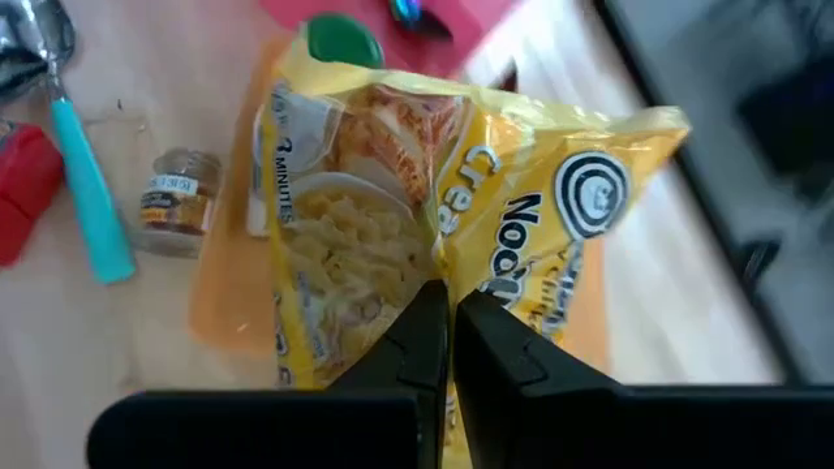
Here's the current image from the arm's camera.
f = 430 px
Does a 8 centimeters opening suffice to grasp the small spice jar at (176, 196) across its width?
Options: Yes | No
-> Yes
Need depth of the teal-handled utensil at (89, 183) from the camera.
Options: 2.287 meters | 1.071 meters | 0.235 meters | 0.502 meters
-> 0.235 meters
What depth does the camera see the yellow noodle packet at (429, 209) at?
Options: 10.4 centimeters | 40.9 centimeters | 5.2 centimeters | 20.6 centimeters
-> 10.4 centimeters
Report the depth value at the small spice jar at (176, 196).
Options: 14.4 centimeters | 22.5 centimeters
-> 22.5 centimeters
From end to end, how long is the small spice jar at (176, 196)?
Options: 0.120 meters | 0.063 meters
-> 0.063 meters
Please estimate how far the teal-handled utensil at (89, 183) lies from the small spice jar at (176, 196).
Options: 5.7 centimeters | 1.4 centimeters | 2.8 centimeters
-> 5.7 centimeters
